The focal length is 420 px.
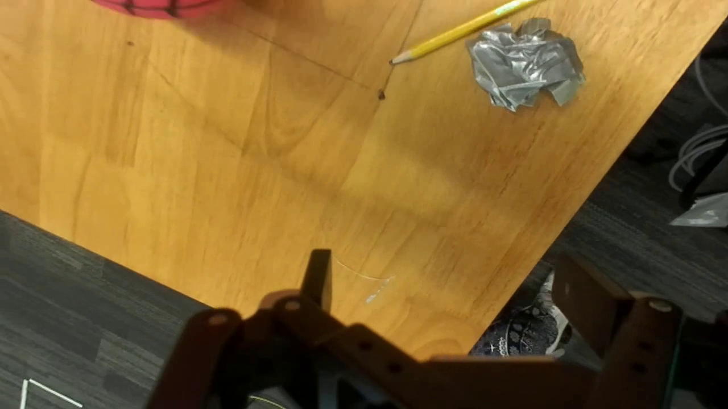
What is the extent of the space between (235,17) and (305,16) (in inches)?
1.77

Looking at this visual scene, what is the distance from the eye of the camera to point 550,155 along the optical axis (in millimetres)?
256

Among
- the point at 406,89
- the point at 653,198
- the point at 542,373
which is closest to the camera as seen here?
the point at 542,373

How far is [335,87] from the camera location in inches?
10.37

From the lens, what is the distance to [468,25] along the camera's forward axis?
232 mm

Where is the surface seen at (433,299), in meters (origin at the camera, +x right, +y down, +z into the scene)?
(0.051, 0.070, 0.316)

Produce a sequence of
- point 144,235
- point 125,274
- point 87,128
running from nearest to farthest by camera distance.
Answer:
point 87,128 → point 144,235 → point 125,274

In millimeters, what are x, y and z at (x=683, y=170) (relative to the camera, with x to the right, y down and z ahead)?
(802, -92, 1058)

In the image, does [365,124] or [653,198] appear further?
[653,198]

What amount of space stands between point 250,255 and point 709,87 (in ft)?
3.751

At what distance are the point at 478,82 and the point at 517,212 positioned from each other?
92 mm

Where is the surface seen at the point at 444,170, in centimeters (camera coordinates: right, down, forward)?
(5.1, -2.4, 27.2)

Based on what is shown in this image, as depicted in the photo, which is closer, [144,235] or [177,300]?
[144,235]

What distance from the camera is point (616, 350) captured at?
90 millimetres

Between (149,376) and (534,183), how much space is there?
1958mm

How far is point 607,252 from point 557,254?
134 mm

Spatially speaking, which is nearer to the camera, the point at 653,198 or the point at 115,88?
the point at 115,88

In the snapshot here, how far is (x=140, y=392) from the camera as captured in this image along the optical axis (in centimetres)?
182.5

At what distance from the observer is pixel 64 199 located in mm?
344

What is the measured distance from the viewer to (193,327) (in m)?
0.104

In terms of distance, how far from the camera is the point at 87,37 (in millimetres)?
281

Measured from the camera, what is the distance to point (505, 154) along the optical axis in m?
0.261

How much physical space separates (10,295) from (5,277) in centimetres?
9.4
